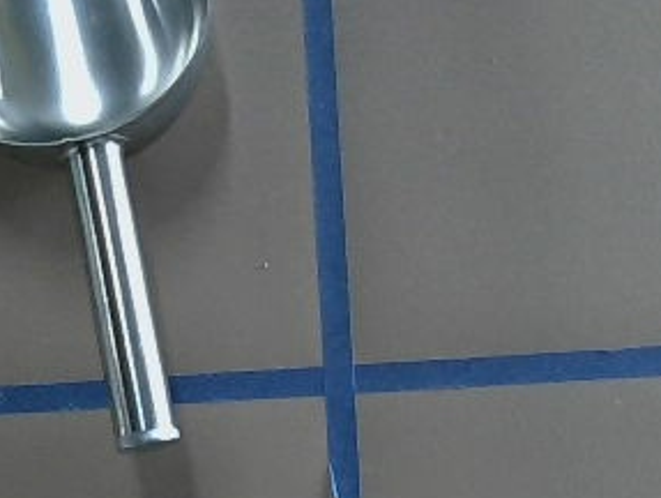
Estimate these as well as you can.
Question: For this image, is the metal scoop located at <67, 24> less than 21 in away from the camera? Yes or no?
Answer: yes

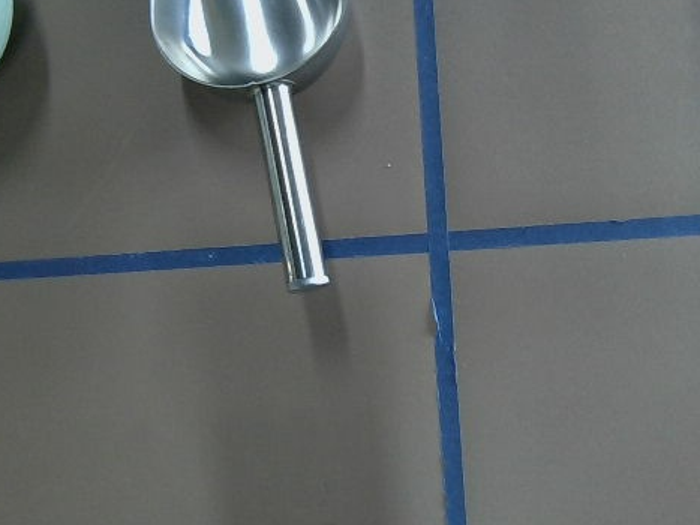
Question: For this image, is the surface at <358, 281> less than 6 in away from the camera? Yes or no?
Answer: no

